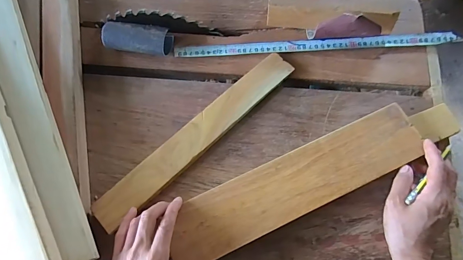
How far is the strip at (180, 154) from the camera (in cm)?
46.8
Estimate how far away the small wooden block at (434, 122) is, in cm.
44.9
